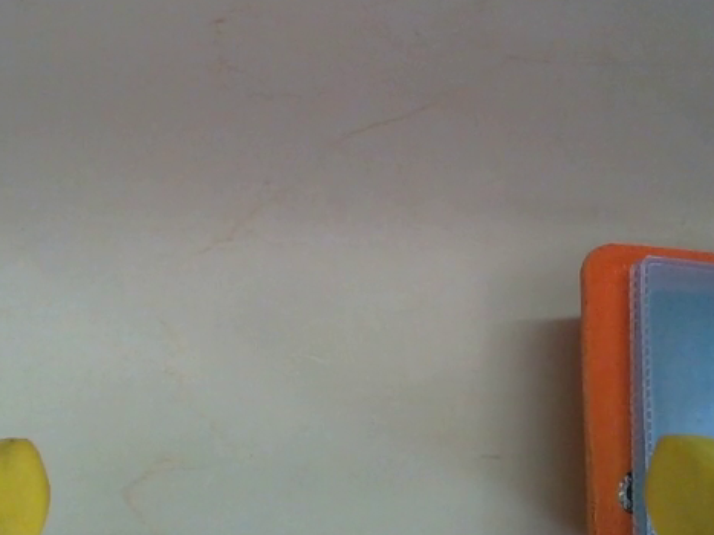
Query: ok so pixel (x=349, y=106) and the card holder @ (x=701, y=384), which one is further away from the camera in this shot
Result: Pixel (x=349, y=106)
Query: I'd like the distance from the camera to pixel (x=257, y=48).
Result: Around 15.4 centimetres
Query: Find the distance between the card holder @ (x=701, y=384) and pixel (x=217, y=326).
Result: Around 10.8 centimetres
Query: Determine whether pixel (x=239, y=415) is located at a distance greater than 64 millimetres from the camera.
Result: Yes
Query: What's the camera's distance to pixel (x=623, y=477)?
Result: Around 12.4 centimetres
